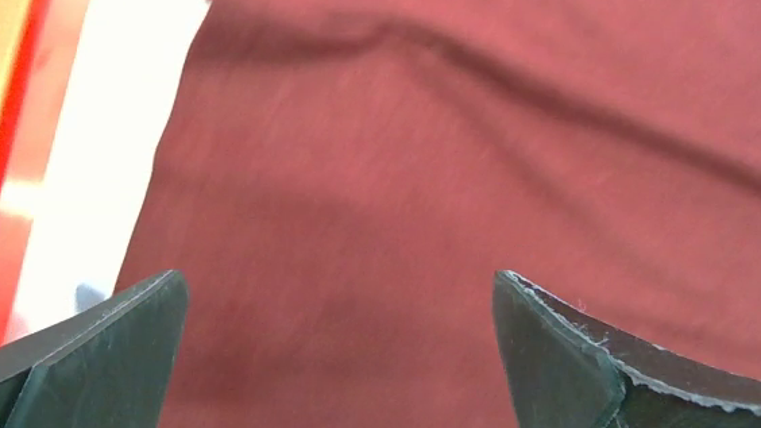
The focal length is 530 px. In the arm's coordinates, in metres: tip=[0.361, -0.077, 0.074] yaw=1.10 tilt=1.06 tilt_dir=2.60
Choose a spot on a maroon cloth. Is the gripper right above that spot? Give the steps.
Maroon cloth: pixel (460, 74)
Spot straight below the gripper: (320, 291)
Gap right in the image ≈ 0.061 m
Gap up in the image ≈ 0.097 m
Image right, in the arm's axes = (cos(yaw), sin(yaw)) = (cos(1.10), sin(1.10)) = (0.454, 0.891)
Image up, in the arm's axes = (-sin(yaw), cos(yaw)) = (-0.891, 0.454)
Move = gap right × image right + gap up × image up = 0.061 × (0.454, 0.891) + 0.097 × (-0.891, 0.454) = (-0.059, 0.098) m
Goal = tip + move = (0.361, -0.077) + (-0.059, 0.098) = (0.302, 0.021) m
Length of the move = √((-0.059)² + 0.098²) = 0.114 m
Lined up (within 0.02 m)? 0.114 ≥ 0.02, so no
